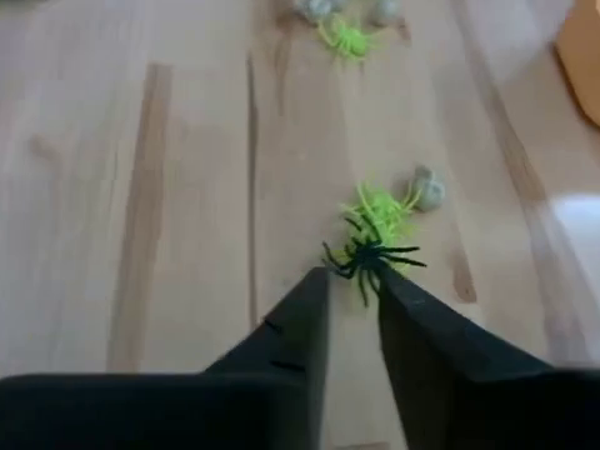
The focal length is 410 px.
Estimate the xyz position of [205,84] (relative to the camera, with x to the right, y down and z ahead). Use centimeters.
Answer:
(-4.1, -6.2, 17.9)

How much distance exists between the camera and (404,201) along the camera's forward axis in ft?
0.55

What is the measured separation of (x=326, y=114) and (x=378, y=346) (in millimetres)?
103

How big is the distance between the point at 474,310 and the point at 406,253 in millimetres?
34

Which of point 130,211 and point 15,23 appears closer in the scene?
point 130,211

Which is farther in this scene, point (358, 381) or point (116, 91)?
point (116, 91)

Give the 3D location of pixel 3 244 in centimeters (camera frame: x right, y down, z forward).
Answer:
(-9.7, 0.6, 13.7)

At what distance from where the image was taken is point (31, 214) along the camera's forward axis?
143mm

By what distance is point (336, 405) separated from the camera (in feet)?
0.43

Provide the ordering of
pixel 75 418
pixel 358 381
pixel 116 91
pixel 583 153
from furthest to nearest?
pixel 583 153
pixel 116 91
pixel 358 381
pixel 75 418

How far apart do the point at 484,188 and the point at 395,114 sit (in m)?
0.05

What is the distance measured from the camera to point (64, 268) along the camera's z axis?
5.38 inches

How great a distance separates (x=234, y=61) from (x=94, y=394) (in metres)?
0.18

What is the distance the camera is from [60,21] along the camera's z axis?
18.2 centimetres

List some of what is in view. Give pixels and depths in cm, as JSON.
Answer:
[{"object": "small black plastic spider", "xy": [365, 260], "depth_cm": 15.1}]

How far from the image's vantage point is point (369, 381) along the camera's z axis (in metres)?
0.14

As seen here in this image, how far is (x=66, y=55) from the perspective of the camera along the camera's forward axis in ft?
0.57

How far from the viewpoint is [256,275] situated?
145 millimetres
